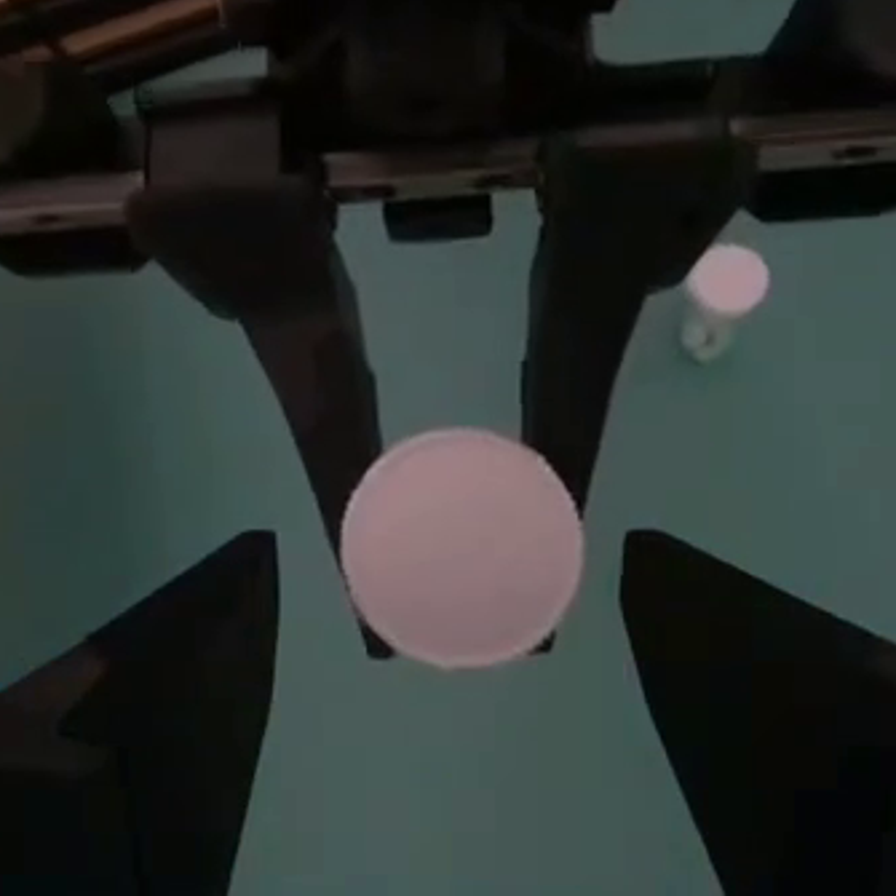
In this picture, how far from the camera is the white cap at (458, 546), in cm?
9.4 cm
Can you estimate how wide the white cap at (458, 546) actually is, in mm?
26 mm
